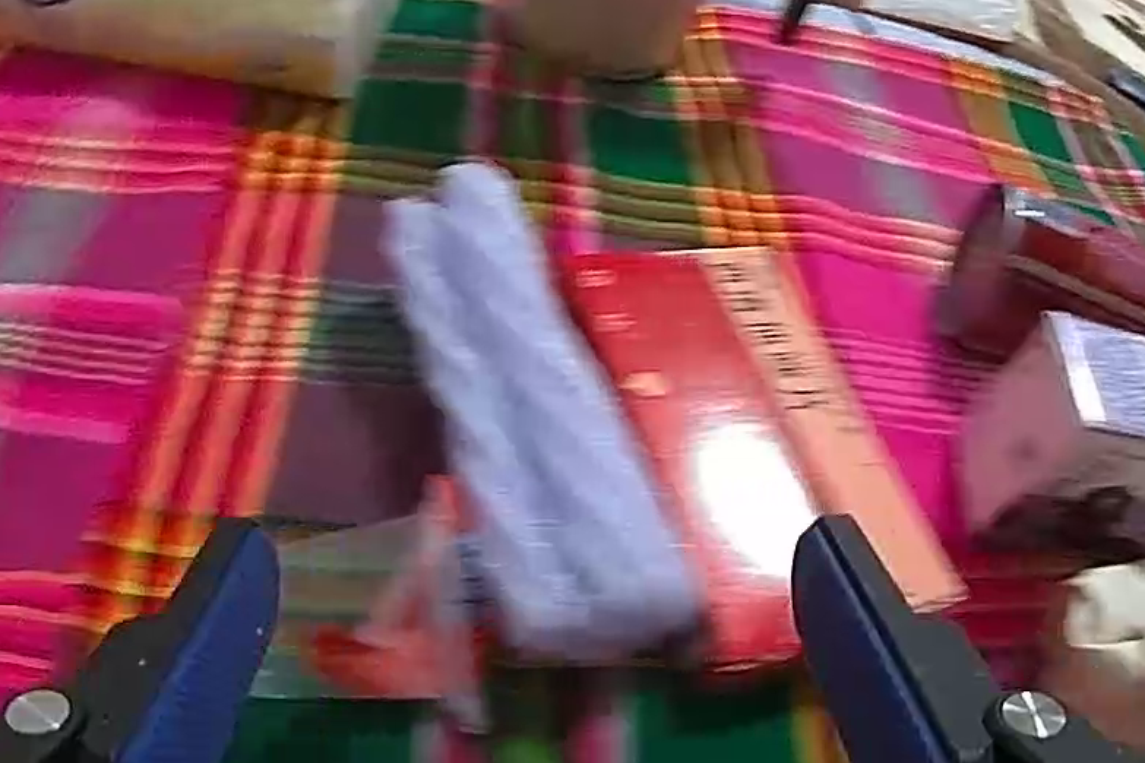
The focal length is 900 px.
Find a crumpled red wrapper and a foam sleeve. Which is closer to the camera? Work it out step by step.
Crumpled red wrapper: at (397, 633), depth ≈ 13.6 cm
Foam sleeve: at (528, 415), depth ≈ 17.2 cm
Comparison: 13.6 < 17.2
Answer: crumpled red wrapper
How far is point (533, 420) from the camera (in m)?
0.17
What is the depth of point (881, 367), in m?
0.24
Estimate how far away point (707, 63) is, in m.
0.34
